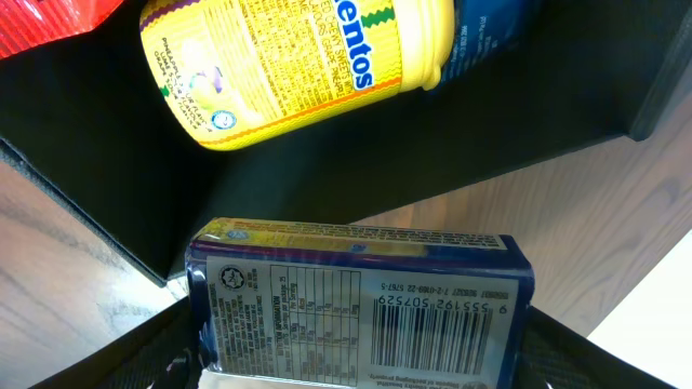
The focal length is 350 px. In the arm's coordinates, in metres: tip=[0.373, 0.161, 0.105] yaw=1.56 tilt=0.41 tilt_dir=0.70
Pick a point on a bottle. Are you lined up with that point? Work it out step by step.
Bottle: pixel (265, 65)
Going straight down, the gripper lands at: (310, 214)
Gap right in the image ≈ -0.008 m
Gap up in the image ≈ 0.049 m
Image right, in the arm's axes = (cos(yaw), sin(yaw)) = (cos(1.56), sin(1.56)) = (0.011, 1.000)
Image up, in the arm's axes = (-sin(yaw), cos(yaw)) = (-1.000, 0.011)
Move = gap right * image right + gap up * image up = -0.008 * (0.011, 1.000) + 0.049 * (-1.000, 0.011) = (-0.049, -0.007) m
New position = tip + move = (0.373, 0.161) + (-0.049, -0.007) = (0.324, 0.154) m
Length of the move = sqrt((-0.049)^2 + (-0.007)^2) = 0.049 m
Lined up (within 0.02 m)? 0.049 >= 0.02, so no
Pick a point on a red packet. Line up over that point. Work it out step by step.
Red packet: pixel (37, 21)
Going straight down, the gripper lands at: (310, 214)
Gap right in the image ≈ -0.055 m
Gap up in the image ≈ 0.066 m
Image right, in the arm's axes = (cos(yaw), sin(yaw)) = (cos(1.56), sin(1.56)) = (0.011, 1.000)
Image up, in the arm's axes = (-sin(yaw), cos(yaw)) = (-1.000, 0.011)
Move = gap right * image right + gap up * image up = -0.055 * (0.011, 1.000) + 0.066 * (-1.000, 0.011) = (-0.067, -0.054) m
New position = tip + move = (0.373, 0.161) + (-0.067, -0.054) = (0.306, 0.107) m
Length of the move = sqrt((-0.067)^2 + (-0.054)^2) = 0.086 m
Lined up before moving (within 0.02 m)? 0.086 >= 0.02, so no
